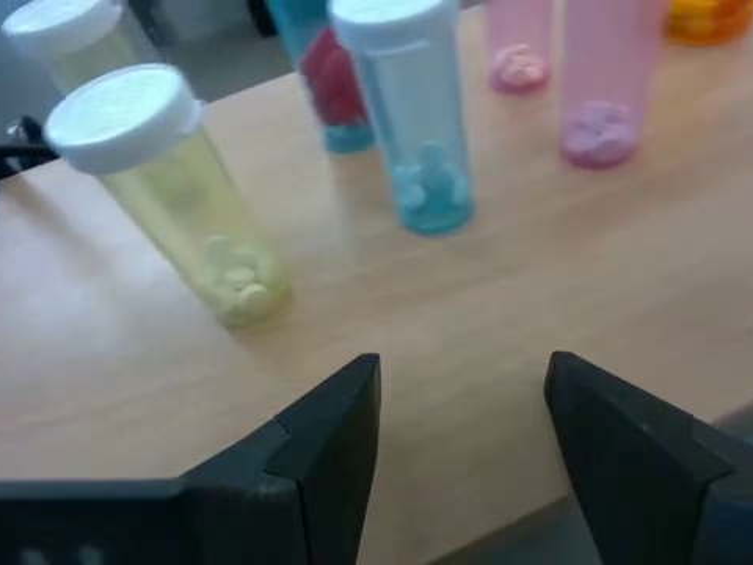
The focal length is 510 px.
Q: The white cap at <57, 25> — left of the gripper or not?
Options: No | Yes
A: Yes
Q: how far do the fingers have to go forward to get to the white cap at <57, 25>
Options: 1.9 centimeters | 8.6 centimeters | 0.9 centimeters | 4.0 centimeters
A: 4.0 centimeters
